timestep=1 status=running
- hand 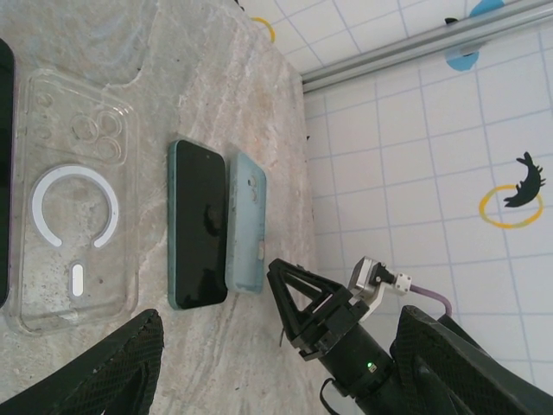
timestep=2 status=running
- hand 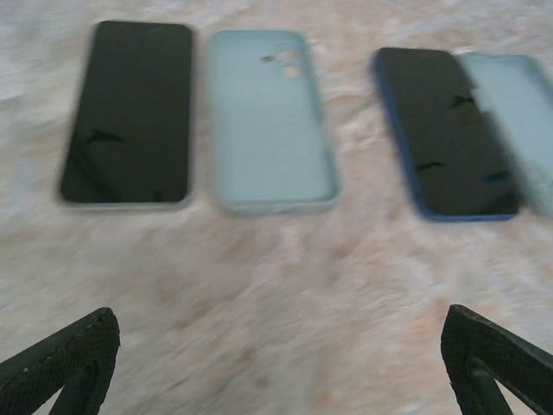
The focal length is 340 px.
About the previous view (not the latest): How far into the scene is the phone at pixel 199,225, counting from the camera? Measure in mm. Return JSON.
{"result_mm": 305}
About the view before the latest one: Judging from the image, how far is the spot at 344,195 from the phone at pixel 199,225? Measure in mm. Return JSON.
{"result_mm": 382}
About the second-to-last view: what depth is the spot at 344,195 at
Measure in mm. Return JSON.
{"result_mm": 630}
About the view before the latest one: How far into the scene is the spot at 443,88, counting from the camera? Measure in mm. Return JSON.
{"result_mm": 570}
